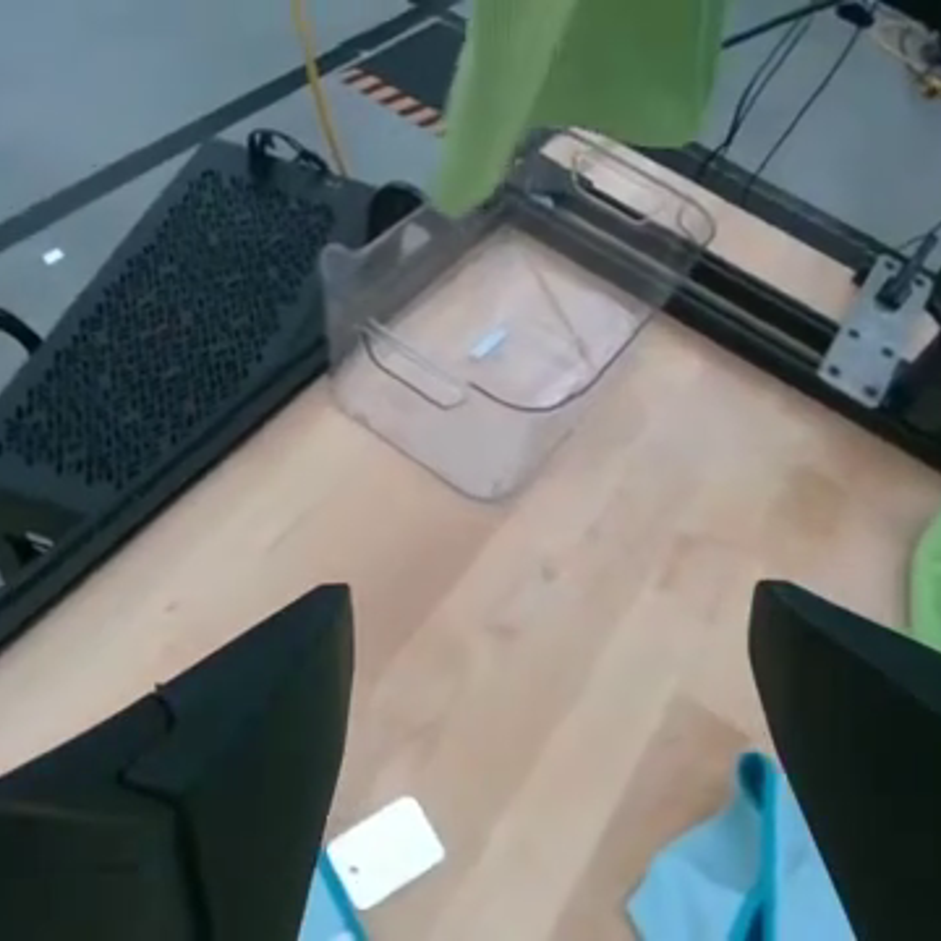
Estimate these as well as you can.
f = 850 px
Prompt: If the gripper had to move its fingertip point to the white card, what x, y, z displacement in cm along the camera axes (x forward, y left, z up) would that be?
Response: (29.7, 5.7, -16.2)

